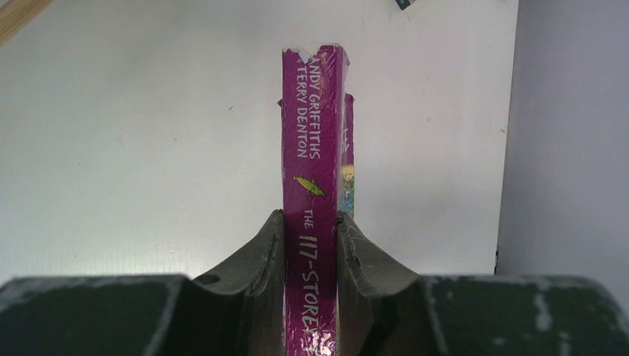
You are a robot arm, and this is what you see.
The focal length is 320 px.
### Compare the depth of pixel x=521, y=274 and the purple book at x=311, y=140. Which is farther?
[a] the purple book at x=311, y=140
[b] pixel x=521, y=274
b

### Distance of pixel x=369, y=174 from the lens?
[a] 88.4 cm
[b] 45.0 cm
b

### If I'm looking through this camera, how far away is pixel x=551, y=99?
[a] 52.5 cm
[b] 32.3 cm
a

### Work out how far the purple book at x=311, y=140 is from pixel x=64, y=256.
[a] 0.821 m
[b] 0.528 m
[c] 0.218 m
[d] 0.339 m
d

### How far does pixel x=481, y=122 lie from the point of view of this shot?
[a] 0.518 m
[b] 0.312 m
a

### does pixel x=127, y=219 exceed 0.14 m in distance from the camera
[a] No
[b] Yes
b

